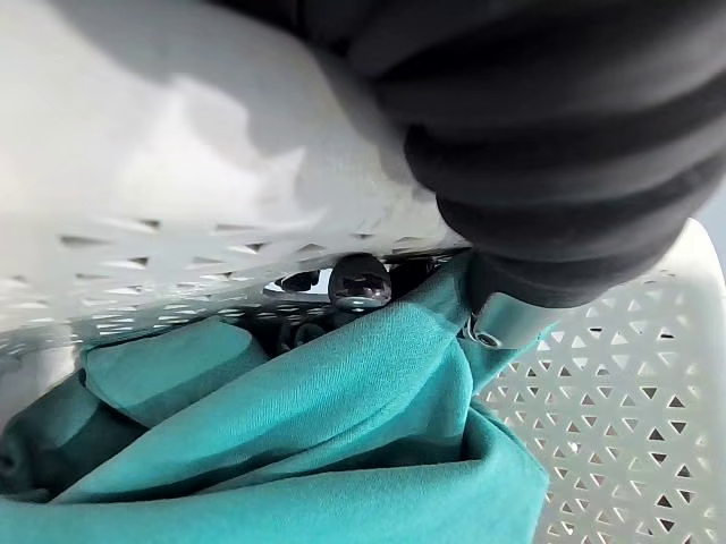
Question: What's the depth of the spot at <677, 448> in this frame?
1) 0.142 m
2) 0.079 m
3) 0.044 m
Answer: 1

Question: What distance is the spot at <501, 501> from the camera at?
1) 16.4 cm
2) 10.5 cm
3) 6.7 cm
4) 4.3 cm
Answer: 2

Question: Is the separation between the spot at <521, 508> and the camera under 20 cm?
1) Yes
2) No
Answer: 1

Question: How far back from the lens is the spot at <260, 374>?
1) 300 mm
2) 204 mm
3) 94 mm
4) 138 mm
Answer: 3

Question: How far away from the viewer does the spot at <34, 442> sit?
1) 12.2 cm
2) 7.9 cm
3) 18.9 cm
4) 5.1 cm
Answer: 1

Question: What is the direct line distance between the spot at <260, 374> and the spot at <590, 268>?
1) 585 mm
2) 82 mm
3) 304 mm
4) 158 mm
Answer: 2

